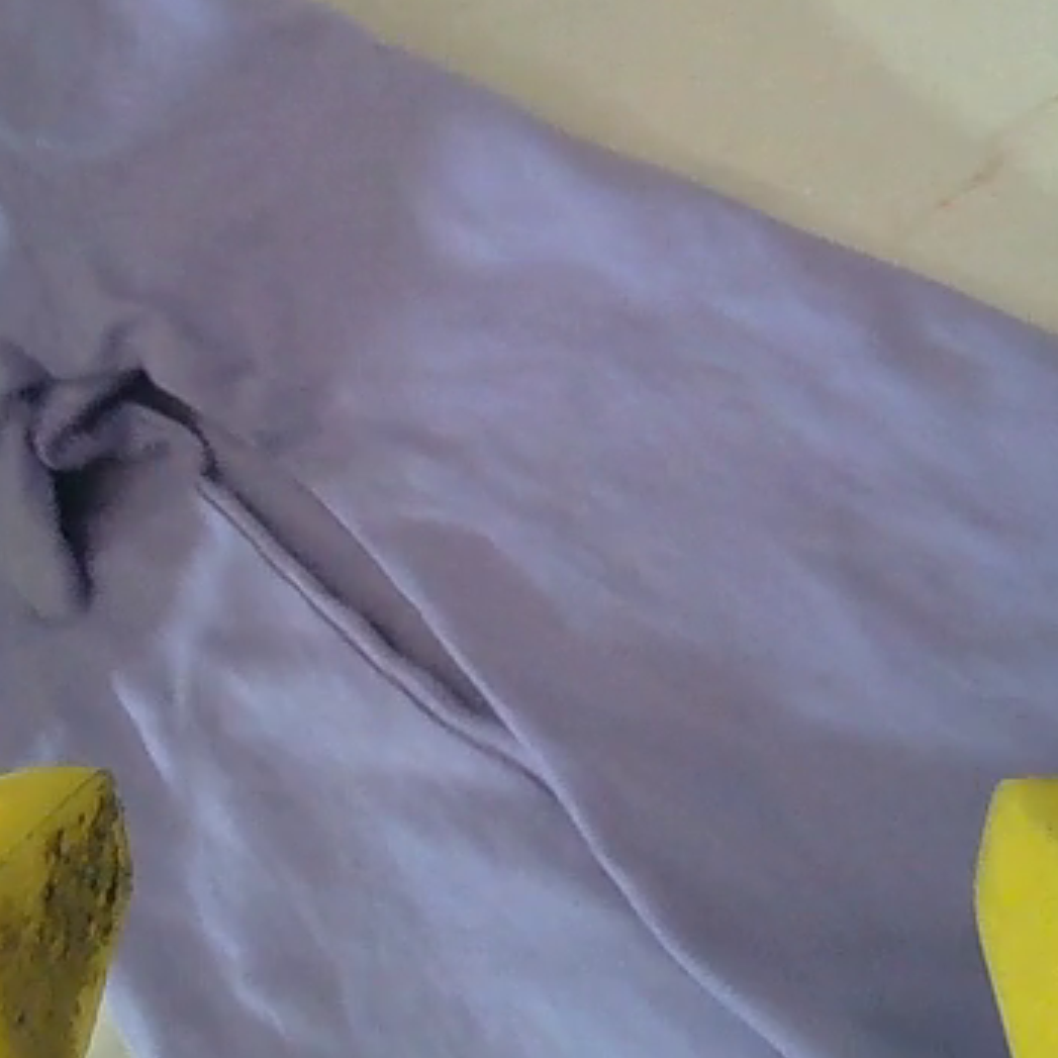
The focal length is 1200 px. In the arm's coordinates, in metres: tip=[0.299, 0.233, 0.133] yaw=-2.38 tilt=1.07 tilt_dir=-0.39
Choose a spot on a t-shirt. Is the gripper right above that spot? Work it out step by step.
T-shirt: pixel (635, 589)
Where the gripper would land: (1024, 910)
Gap right in the picture ~ -0.067 m
Gap up in the picture ~ 0.063 m
Picture right, in the arm's axes = (cos(yaw), sin(yaw)) = (cos(-2.38), sin(-2.38)) = (-0.724, -0.690)
Picture up, in the arm's axes = (-sin(yaw), cos(yaw)) = (0.690, -0.724)
Move = gap right * picture right + gap up * picture up = -0.067 * (-0.724, -0.690) + 0.063 * (0.690, -0.724) = (0.092, 0.001) m
Goal = tip + move = (0.299, 0.233) + (0.092, 0.001) = (0.391, 0.234) m
Length of the move = sqrt(0.092**2 + 0.001**2) = 0.092 m
Lined up (within 0.02 m)? 0.092 >= 0.02, so no
